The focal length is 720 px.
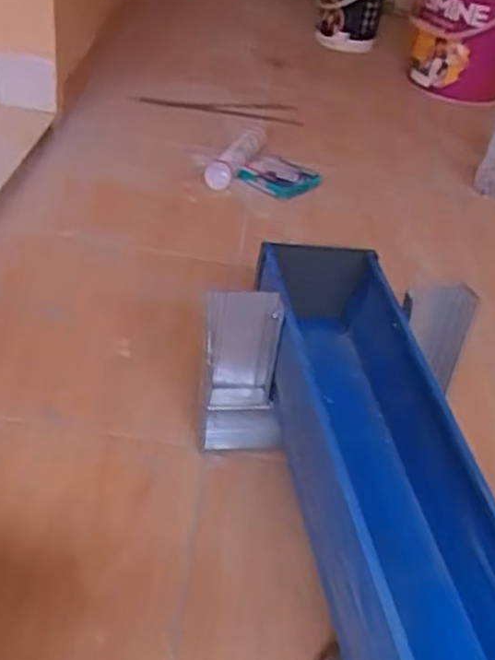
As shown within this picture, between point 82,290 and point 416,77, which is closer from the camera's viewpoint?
point 82,290

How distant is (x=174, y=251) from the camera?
3.637 ft

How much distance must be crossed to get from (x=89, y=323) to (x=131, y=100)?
710mm

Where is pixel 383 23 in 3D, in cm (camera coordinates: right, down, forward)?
(31.8, -71.4, 174.7)

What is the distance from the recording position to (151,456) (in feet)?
2.614

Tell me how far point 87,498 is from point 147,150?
76.4cm

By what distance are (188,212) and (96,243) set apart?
181 mm

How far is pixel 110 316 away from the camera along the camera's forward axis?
966 mm

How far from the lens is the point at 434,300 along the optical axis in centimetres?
76.2

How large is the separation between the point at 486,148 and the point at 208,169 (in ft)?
1.788

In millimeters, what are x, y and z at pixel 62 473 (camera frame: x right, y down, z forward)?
(-199, 154, 767)

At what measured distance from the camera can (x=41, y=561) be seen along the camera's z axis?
692mm

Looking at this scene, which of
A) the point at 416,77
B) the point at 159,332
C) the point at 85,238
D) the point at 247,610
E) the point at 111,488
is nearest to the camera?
the point at 247,610

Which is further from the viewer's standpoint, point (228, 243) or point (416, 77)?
point (416, 77)

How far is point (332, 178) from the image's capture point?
1.420 meters

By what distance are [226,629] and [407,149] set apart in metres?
1.105

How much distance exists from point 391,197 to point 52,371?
0.812 meters

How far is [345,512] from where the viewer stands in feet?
1.778

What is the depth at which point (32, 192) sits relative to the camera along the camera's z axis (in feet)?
3.653

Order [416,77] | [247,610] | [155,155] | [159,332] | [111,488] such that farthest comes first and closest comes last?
[416,77] → [155,155] → [159,332] → [111,488] → [247,610]

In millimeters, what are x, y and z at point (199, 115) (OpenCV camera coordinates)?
(-98, -432, 1496)

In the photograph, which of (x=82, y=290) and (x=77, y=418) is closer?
(x=77, y=418)

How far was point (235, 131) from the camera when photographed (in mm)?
1499
